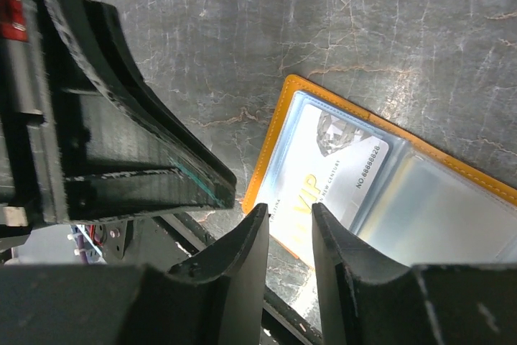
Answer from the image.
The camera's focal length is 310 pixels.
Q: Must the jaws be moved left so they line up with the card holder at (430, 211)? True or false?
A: False.
